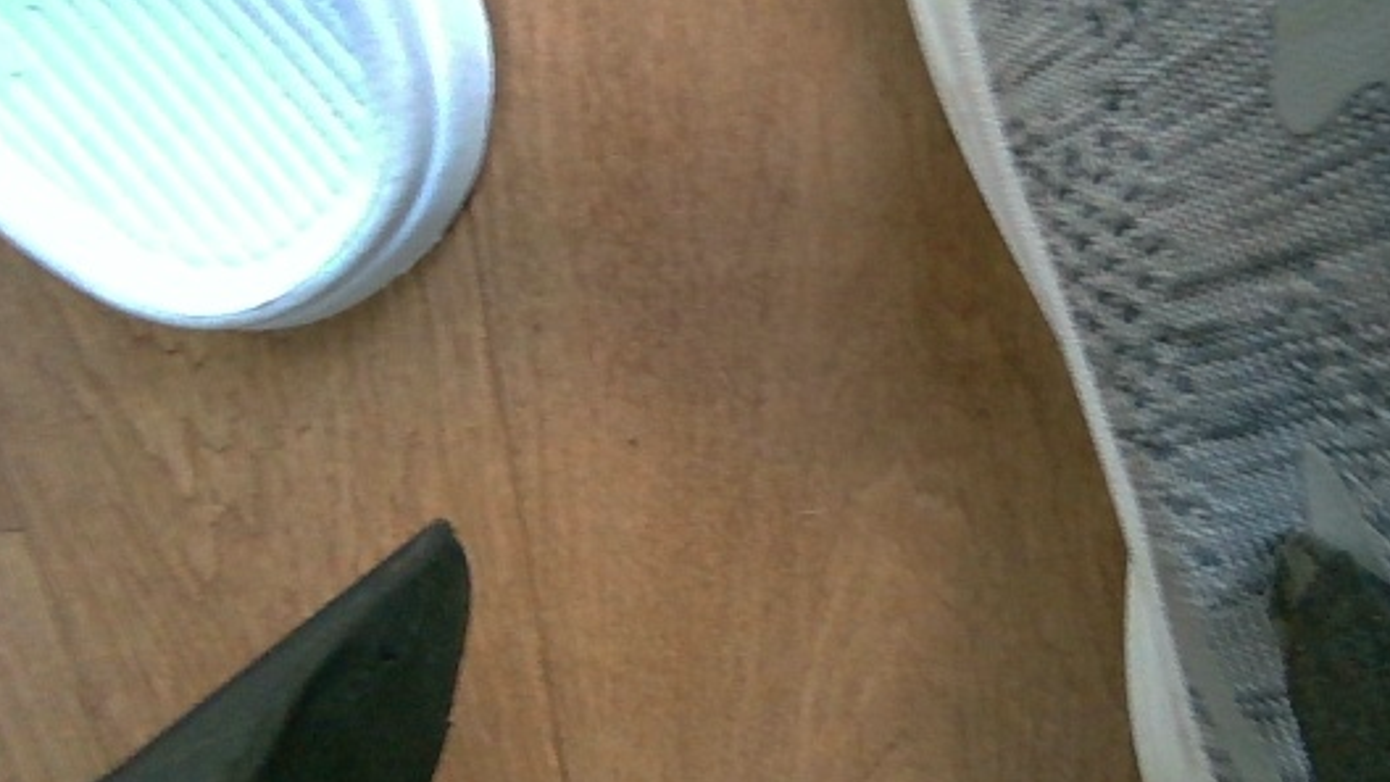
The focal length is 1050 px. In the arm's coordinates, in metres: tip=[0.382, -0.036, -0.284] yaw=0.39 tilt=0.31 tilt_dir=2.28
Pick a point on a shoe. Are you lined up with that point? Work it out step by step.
Shoe: at (209, 61)
Spot straight below the gripper: (861, 384)
Gap right in the image ~ -0.093 m
Gap up in the image ~ 0.047 m
Image right, in the arm's axes = (cos(yaw), sin(yaw)) = (cos(0.39), sin(0.39)) = (0.925, 0.380)
Image up, in the arm's axes = (-sin(yaw), cos(yaw)) = (-0.380, 0.925)
Move = gap right * image right + gap up * image up = -0.093 * (0.925, 0.380) + 0.047 * (-0.380, 0.925) = (-0.104, 0.008) m
Goal = tip + move = (0.382, -0.036) + (-0.104, 0.008) = (0.278, -0.028) m
Distance to move = sqrt((-0.104)**2 + 0.008**2) = 0.104 m
Lined up (within 0.02 m)? 0.104 >= 0.02, so no
